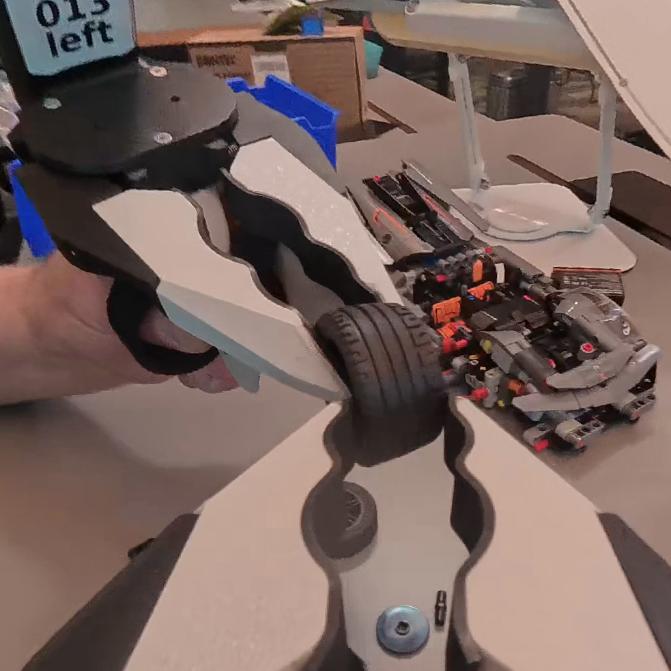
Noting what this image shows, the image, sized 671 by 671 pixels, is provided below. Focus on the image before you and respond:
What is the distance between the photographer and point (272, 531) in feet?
0.282

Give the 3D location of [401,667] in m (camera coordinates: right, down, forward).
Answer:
(0.028, 0.143, 0.209)

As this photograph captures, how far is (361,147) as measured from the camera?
84.8 centimetres

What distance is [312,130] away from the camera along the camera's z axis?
56.9cm

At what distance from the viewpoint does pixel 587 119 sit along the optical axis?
8.882 feet

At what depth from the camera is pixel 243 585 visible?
2.96 inches

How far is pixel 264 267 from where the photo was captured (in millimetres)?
225

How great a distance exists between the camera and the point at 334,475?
100 mm

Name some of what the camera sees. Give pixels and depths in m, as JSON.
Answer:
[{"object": "metal washer", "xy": [402, 629], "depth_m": 0.224}, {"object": "wheel", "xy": [381, 381], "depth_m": 0.141}, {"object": "stand", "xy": [539, 211], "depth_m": 0.593}]

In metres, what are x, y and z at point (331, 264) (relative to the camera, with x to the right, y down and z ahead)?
(0.000, -0.019, 0.186)

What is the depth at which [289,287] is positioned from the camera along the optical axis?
0.221 meters
